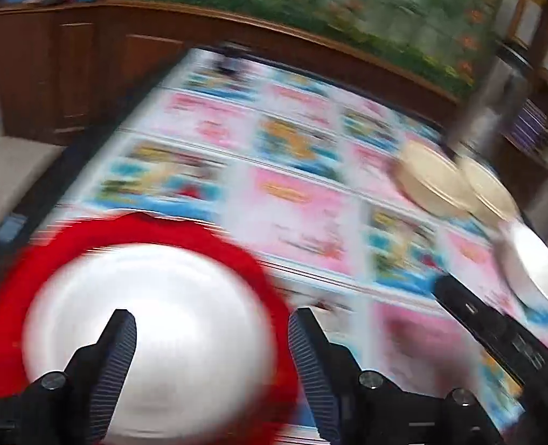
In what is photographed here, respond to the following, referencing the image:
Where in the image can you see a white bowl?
(535, 264)

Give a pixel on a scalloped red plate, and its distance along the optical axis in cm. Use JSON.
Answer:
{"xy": [13, 307], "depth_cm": 16.7}

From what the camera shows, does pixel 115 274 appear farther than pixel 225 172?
No

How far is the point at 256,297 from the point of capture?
225 millimetres

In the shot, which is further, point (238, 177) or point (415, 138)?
point (415, 138)

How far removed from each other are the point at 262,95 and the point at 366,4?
1.022m

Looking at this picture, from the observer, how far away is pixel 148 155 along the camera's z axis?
13.70 inches

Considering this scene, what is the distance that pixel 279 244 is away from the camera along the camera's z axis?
312 millimetres

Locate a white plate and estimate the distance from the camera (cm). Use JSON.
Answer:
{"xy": [174, 307], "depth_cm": 17.1}

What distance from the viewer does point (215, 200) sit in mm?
329

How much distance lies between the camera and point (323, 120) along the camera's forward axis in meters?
0.544

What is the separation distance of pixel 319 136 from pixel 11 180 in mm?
1374

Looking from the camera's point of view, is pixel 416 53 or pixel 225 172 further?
pixel 416 53

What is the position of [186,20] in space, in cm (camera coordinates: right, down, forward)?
(-31.9, -82.6, 113.7)

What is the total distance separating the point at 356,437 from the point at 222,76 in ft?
1.986

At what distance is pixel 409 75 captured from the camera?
1.287 meters

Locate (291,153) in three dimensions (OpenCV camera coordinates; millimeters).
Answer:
(24, -91, 435)

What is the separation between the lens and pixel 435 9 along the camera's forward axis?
1129mm

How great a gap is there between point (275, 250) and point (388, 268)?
0.421ft

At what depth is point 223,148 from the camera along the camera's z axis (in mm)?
396
